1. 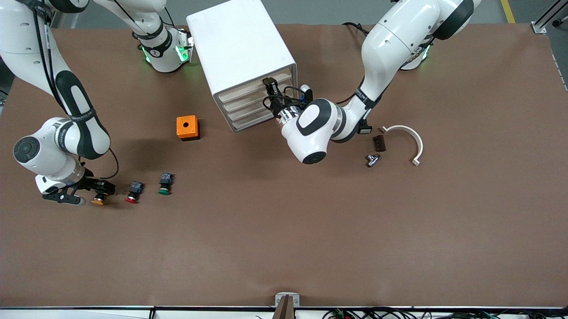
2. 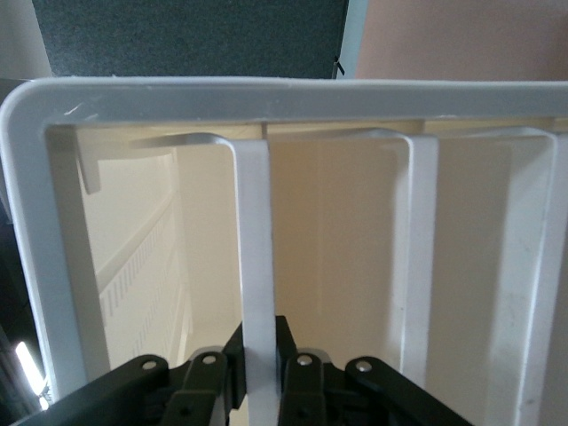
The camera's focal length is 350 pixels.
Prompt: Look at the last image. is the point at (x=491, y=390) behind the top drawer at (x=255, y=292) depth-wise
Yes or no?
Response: Yes.

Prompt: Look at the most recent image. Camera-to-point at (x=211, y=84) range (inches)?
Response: Around 4.1 inches.

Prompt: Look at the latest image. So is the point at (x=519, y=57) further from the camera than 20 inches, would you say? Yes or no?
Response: No.

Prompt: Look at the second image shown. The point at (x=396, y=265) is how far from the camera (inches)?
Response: Around 6.0 inches.

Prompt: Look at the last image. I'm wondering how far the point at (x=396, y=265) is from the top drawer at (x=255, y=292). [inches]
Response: Around 2.7 inches.

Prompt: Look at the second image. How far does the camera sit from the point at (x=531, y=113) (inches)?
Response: Around 5.1 inches.

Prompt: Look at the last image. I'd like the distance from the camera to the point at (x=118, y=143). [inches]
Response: Around 5.6 inches.

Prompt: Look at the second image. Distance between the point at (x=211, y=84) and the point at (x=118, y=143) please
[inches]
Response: Around 2.4 inches.

